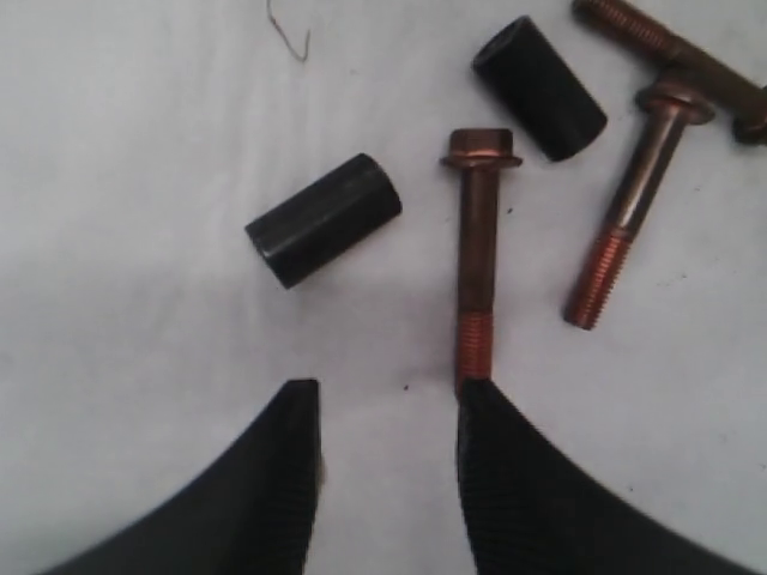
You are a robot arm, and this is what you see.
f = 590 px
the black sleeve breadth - 1.7cm.
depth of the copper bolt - 15.4cm.
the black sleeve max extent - 3.5cm.
